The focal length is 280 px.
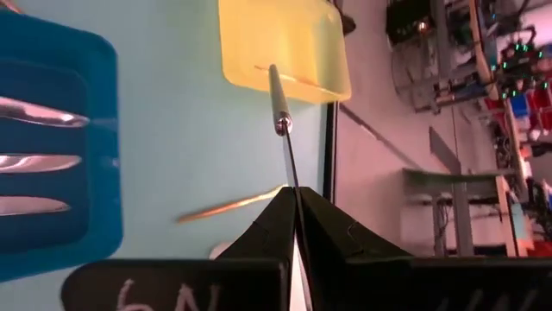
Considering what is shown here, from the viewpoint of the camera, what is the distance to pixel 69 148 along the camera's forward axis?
26.0cm

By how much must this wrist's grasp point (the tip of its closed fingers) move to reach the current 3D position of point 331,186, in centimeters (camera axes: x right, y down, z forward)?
(9.8, 4.4, 42.2)

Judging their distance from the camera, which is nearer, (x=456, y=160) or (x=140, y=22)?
(x=140, y=22)

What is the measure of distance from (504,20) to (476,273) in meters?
4.15

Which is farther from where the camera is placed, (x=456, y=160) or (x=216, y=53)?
(x=456, y=160)

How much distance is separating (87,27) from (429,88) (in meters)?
3.80

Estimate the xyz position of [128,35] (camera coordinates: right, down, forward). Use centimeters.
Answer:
(-16.6, -13.4, 31.8)

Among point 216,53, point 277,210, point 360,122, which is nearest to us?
point 277,210

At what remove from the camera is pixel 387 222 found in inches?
98.22

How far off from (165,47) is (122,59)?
0.06 m

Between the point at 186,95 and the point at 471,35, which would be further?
the point at 471,35

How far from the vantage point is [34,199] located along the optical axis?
23.7 centimetres

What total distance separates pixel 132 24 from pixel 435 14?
362.2 cm

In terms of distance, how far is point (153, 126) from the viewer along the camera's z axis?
1.060 ft

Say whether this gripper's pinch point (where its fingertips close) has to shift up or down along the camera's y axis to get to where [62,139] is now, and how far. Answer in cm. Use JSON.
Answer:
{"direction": "up", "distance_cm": 3.1}

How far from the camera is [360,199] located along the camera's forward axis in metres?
2.23

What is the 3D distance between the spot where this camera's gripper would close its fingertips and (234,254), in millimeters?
54

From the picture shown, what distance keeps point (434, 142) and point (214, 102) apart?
4056 mm

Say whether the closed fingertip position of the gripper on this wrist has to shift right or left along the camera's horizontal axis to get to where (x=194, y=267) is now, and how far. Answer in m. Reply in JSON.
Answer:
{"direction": "left", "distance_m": 0.020}

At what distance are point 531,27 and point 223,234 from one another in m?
4.12

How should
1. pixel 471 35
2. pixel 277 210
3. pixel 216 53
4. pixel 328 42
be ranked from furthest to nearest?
pixel 471 35 → pixel 328 42 → pixel 216 53 → pixel 277 210

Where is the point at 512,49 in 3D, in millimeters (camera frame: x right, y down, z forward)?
(2502, -1081, 2909)

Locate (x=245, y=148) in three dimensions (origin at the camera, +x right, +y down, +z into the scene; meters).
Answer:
(-0.042, -0.007, 0.416)

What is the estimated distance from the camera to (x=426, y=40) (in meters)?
3.52

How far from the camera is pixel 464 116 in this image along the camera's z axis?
515.6cm

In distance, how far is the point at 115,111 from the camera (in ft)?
0.78

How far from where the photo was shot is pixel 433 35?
3.29 m
